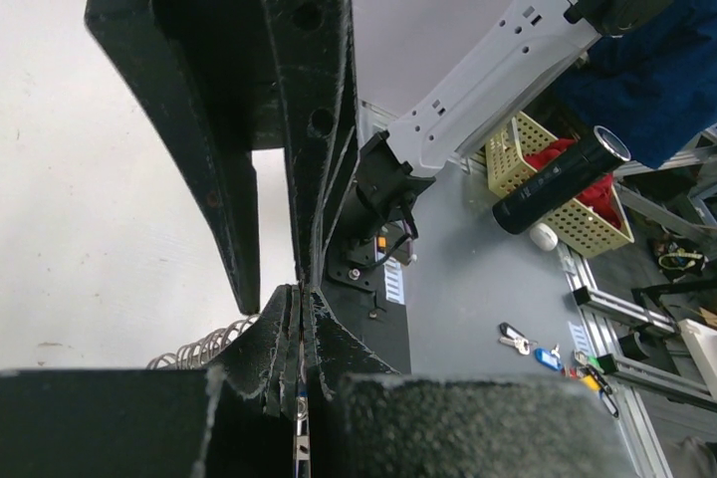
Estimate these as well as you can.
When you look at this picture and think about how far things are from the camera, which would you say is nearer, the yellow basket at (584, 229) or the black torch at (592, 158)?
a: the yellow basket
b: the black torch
b: the black torch
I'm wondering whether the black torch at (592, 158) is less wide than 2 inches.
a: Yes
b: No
b: No
